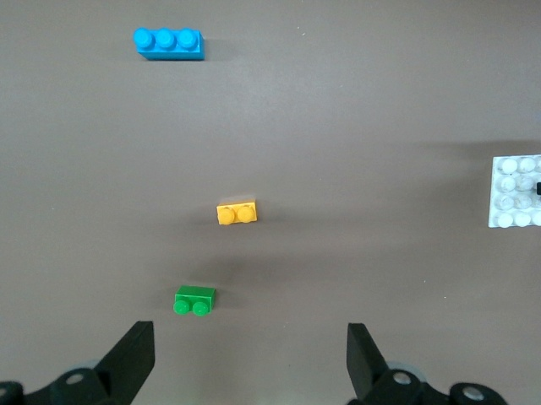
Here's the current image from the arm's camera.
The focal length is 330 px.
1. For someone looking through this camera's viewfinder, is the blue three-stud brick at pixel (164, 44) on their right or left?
left
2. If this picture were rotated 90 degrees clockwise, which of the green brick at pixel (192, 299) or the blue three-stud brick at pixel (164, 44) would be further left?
the green brick
